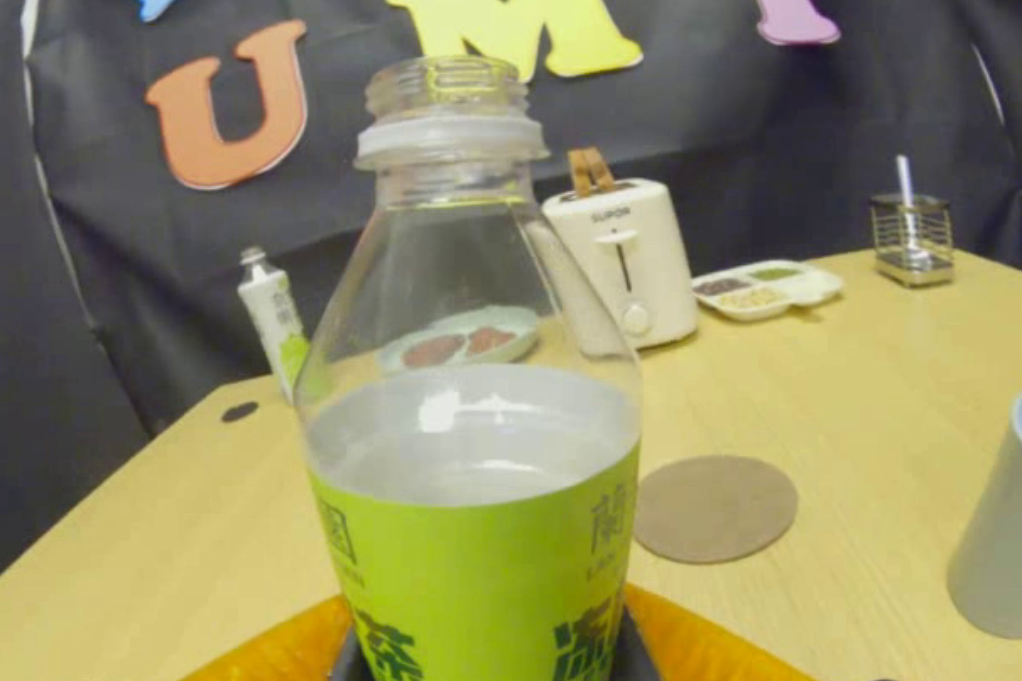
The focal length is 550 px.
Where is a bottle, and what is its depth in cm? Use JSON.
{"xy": [470, 375], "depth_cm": 8.5}
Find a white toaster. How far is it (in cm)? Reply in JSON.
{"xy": [612, 223], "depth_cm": 46.1}
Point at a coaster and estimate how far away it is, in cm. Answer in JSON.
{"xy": [718, 502], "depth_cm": 27.1}
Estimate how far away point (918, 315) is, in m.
0.439
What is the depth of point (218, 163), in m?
0.690
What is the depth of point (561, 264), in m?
0.095
